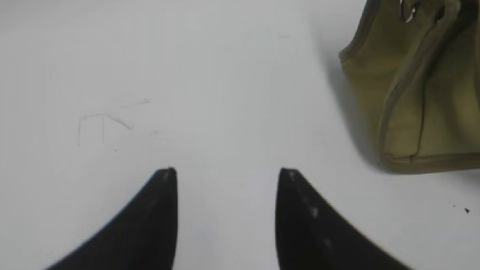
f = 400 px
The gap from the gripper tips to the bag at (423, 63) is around 21.7 centimeters.
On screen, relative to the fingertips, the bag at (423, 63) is higher.
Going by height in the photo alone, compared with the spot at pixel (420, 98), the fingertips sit lower.
